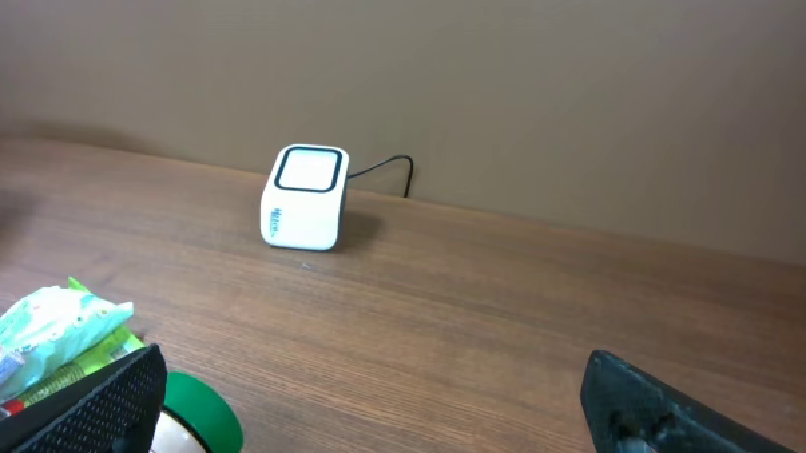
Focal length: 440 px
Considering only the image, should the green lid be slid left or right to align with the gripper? right
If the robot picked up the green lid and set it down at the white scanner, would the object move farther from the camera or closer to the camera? farther
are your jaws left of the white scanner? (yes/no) no
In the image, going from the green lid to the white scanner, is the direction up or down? up
